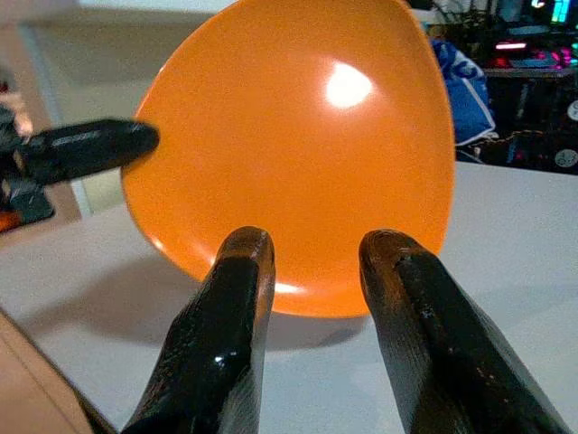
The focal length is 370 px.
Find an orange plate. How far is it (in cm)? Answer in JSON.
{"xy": [300, 112], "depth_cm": 27.0}
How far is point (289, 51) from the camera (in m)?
0.263
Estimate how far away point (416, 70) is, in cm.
24.2
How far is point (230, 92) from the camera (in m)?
0.259
